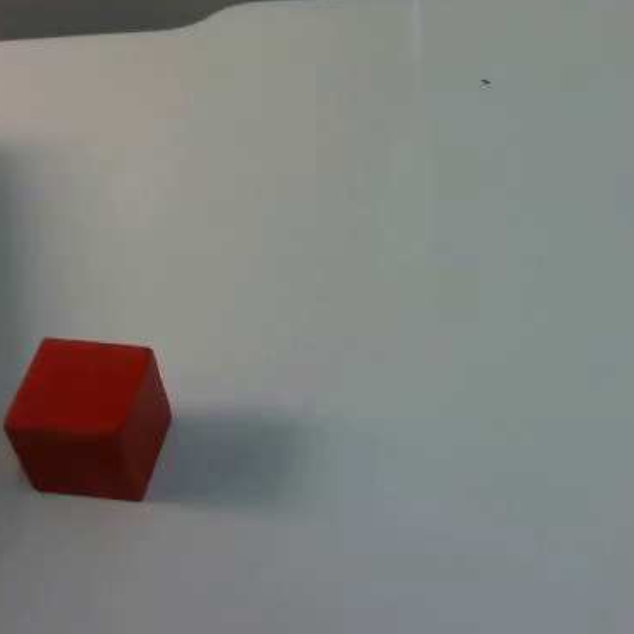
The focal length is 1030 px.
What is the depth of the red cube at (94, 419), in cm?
45.8
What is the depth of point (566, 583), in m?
0.427
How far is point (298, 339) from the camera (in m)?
0.520
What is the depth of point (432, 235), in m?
0.570
